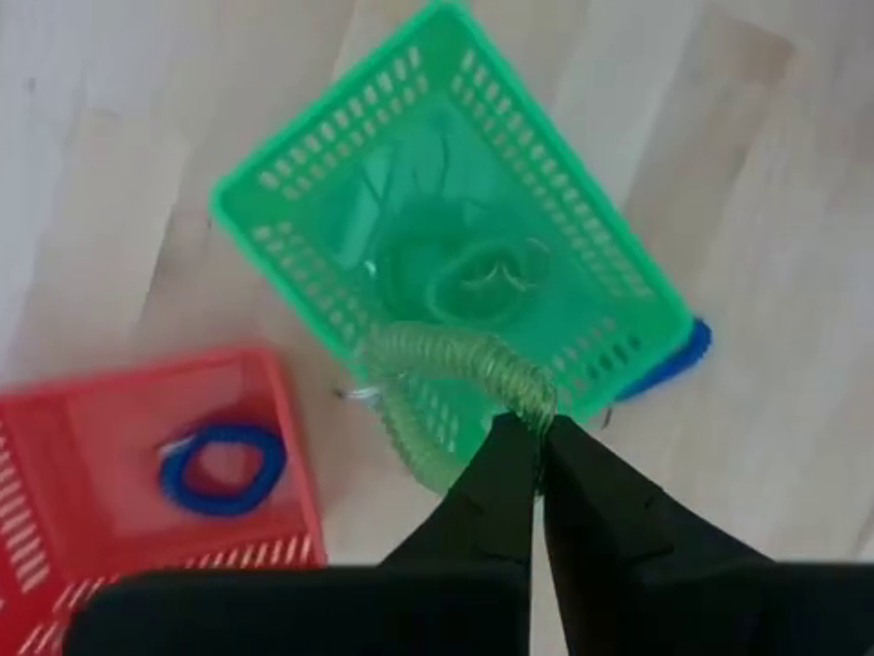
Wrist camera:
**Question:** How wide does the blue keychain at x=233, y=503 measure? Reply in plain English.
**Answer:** Probably around 5.1 centimetres.

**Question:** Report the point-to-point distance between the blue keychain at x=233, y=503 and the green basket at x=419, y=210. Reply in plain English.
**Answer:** Roughly 16.0 centimetres.

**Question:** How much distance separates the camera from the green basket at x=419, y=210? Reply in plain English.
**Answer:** 26.4 centimetres.

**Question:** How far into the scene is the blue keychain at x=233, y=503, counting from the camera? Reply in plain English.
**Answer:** About 27.3 centimetres.

